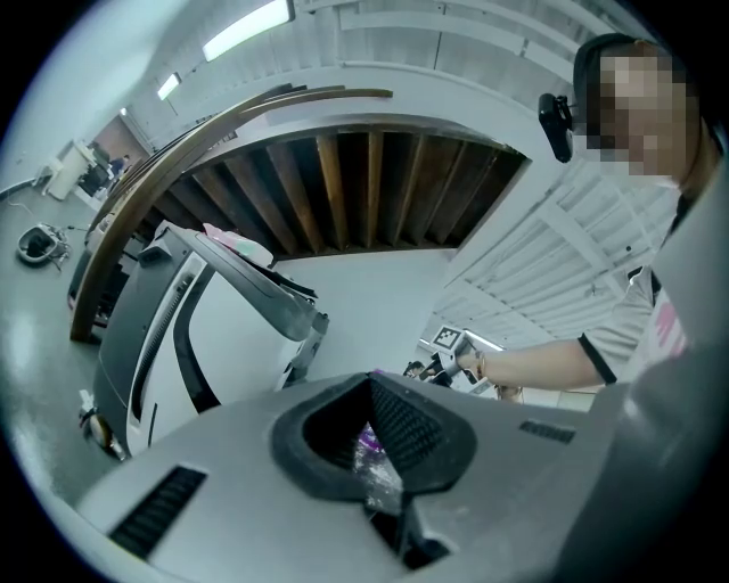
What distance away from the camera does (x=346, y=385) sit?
0.295 feet

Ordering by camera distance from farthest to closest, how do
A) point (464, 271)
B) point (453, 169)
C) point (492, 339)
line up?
point (492, 339), point (464, 271), point (453, 169)

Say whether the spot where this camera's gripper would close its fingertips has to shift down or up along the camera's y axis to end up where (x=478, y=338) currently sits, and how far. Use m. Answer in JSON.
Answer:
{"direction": "down", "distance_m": 1.128}

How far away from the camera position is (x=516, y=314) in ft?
7.667

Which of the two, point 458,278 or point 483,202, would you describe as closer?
point 483,202

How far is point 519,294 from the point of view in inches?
77.29

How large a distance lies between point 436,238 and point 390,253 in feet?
1.839

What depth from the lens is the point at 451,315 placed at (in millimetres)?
3682

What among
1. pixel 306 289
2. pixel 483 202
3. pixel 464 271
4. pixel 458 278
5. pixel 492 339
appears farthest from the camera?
pixel 492 339

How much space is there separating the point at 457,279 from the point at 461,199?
1.277 m

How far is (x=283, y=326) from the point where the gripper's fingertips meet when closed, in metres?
0.410

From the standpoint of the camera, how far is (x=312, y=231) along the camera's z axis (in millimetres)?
1513

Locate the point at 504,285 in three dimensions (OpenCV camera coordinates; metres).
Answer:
(1.932, -0.062, 2.025)

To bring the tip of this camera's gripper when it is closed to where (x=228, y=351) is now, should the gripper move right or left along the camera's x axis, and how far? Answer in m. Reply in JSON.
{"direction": "left", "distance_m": 0.353}

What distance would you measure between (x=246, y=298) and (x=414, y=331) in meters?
1.549

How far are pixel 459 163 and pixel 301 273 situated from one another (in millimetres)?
1732

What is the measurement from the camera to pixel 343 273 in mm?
1766

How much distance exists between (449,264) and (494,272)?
2.408 feet

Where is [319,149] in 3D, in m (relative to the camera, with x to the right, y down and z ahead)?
(-0.250, -0.758, 0.760)

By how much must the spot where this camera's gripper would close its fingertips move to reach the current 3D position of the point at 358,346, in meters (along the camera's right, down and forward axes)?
(-0.080, 0.488, 1.467)

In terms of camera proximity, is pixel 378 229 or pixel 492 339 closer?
pixel 378 229

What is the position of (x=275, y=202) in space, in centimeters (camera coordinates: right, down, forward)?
(-71.7, -69.5, 118.1)

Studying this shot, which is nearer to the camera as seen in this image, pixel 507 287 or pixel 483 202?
pixel 483 202

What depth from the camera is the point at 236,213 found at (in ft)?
3.699

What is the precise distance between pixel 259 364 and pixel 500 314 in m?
3.481

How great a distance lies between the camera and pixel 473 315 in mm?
3176

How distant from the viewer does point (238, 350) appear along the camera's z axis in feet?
1.192
